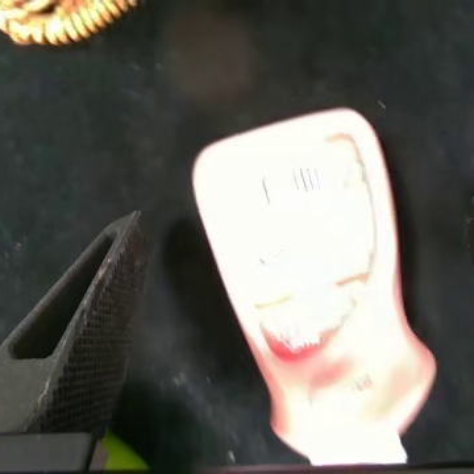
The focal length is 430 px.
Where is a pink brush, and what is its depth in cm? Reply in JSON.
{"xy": [290, 179], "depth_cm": 11.4}
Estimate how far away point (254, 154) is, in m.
0.114
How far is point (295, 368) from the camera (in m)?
0.119
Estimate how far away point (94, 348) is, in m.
0.086
